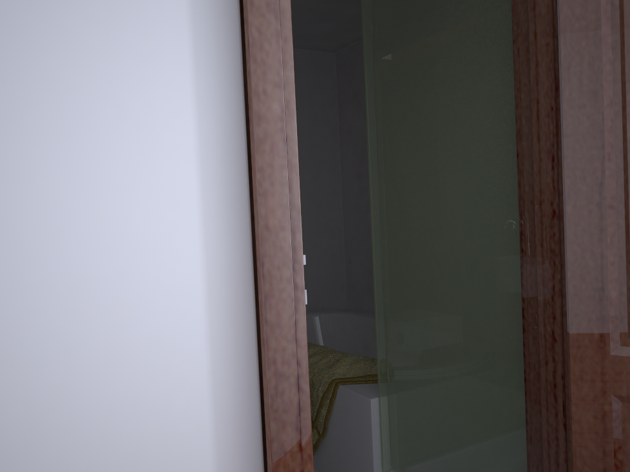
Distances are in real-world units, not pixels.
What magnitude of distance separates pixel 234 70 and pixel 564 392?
1055 millimetres

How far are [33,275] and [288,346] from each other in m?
0.40

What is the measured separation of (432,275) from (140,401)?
1238mm

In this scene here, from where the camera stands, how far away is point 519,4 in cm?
143

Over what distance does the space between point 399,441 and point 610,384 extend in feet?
3.38

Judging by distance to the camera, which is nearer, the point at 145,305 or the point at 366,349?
the point at 145,305

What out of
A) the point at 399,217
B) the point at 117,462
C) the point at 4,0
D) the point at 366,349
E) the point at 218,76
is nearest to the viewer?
the point at 4,0

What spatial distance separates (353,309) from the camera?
4.15 meters

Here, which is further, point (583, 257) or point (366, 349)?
point (366, 349)

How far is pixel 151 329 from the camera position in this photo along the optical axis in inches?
34.9

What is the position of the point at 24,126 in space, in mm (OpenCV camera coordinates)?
(-405, -153, 797)

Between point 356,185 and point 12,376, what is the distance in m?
3.35

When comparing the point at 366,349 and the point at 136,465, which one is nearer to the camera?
the point at 136,465

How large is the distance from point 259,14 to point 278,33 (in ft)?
0.14

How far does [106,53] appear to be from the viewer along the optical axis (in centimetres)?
85

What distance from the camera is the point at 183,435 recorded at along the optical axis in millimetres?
915

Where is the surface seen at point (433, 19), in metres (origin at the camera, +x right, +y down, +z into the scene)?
(0.38, -0.70, 1.84)

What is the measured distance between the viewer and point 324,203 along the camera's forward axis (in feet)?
13.5

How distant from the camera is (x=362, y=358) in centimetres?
254

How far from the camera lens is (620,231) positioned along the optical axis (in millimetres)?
1240

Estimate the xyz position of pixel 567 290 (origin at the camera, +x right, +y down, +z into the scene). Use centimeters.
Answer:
(59, 13, 133)

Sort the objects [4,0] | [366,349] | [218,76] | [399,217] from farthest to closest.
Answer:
1. [366,349]
2. [399,217]
3. [218,76]
4. [4,0]

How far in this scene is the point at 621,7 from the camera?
1211 mm
